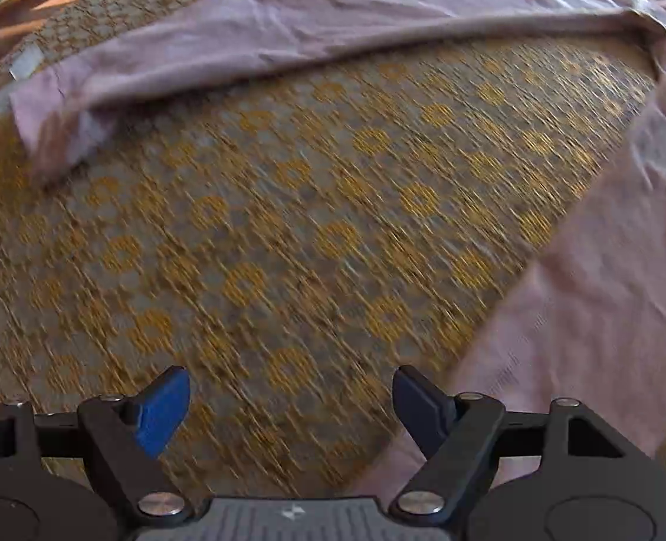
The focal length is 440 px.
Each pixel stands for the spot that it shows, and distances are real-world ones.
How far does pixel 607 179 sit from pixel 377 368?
7.36 inches

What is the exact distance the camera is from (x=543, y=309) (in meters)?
0.196

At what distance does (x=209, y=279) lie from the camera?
207 millimetres

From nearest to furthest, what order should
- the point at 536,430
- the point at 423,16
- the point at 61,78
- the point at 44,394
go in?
the point at 536,430, the point at 44,394, the point at 61,78, the point at 423,16

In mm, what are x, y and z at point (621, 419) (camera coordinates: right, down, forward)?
(147, 74, 179)

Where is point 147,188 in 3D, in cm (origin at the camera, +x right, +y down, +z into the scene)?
(-10.2, -4.6, 22.8)

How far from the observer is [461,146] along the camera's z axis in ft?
0.818

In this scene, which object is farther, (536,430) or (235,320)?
(235,320)

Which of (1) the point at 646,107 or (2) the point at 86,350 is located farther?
(1) the point at 646,107

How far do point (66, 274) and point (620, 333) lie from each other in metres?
0.296

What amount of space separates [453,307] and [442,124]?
0.119 m

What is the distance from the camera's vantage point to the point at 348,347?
196mm

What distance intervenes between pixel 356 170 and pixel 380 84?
0.248 ft

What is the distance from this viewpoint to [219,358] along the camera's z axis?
19.1 centimetres

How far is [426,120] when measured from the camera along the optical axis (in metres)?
0.257

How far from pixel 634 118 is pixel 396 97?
0.192 meters

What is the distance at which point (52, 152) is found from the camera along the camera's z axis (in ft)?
0.744

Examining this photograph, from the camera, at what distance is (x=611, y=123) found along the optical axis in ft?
0.887

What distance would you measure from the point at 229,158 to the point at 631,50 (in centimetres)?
39.3

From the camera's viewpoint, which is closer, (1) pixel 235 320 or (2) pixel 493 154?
(1) pixel 235 320

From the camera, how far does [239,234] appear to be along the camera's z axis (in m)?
0.218

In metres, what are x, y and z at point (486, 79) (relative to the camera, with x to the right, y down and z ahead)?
(0.111, -0.133, 0.278)

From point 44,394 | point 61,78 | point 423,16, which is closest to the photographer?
point 44,394
